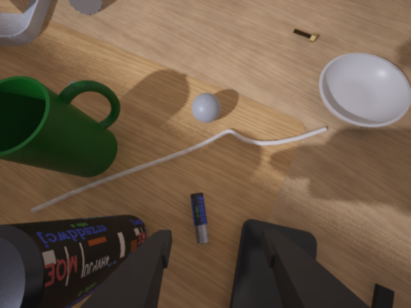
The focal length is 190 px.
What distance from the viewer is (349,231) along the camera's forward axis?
194 mm

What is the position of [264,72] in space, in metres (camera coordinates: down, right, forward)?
(-0.110, 0.079, 0.253)

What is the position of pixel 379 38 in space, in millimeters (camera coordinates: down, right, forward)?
(-157, 236, 254)

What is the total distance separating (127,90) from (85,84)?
0.097 meters

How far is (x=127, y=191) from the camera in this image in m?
0.221

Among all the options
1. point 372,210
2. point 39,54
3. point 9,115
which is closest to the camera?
point 9,115

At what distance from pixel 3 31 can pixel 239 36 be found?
37.8 cm

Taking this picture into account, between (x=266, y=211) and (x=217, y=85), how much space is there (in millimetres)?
170

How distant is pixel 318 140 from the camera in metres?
0.222

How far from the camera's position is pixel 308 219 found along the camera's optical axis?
7.86 inches

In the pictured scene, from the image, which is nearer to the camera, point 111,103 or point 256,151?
point 111,103

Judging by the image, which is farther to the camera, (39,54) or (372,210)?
(39,54)

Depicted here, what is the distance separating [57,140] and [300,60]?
0.955ft

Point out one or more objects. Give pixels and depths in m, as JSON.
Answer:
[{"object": "ball", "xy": [206, 107], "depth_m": 0.207}, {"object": "battery", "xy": [200, 218], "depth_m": 0.193}, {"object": "tray", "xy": [21, 22], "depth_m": 0.306}, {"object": "mug", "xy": [58, 129], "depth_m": 0.151}, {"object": "bowl", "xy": [365, 89], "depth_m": 0.231}, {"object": "can", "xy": [63, 258], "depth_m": 0.093}]

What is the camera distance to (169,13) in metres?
0.294

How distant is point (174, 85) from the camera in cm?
25.6

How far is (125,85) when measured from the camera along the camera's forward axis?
0.859 feet

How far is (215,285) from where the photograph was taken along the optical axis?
0.619 ft
